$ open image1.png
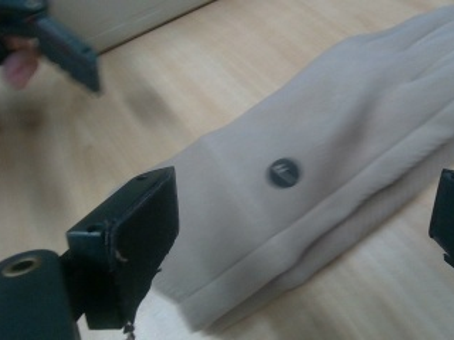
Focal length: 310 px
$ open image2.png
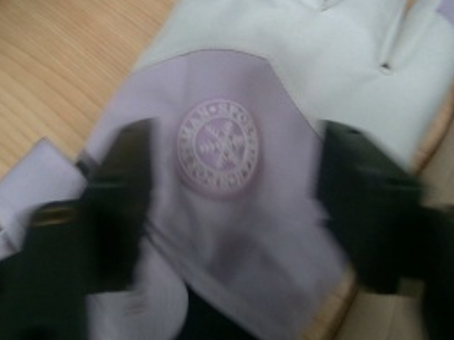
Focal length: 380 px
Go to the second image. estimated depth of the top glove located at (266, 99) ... 9.9 centimetres
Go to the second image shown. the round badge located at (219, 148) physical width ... 2.0 centimetres
